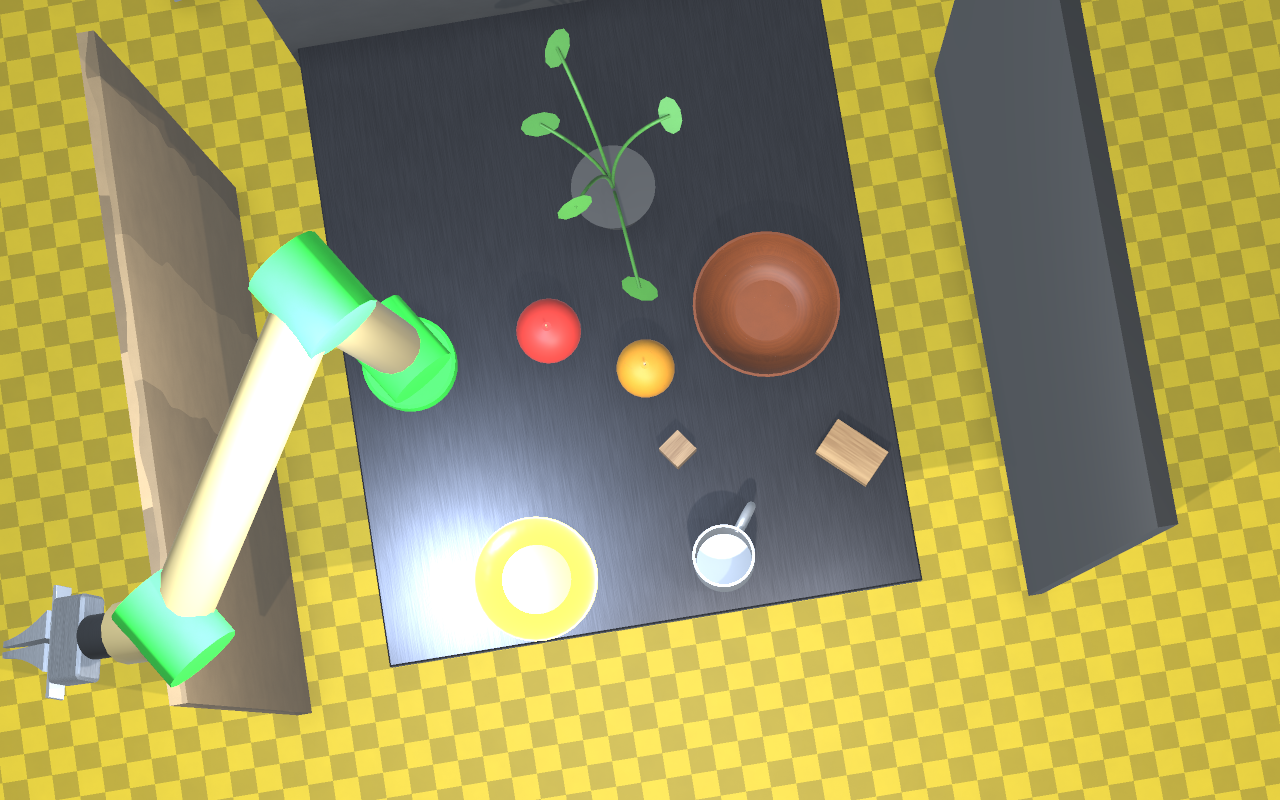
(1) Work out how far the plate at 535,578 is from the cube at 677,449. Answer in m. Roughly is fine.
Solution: 0.2 m
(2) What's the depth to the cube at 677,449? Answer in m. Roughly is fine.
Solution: 3.2 m
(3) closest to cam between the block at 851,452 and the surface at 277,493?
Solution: The block at 851,452
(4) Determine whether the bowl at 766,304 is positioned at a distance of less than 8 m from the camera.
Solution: Yes
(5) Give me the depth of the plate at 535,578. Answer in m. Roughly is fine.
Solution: 3.2 m
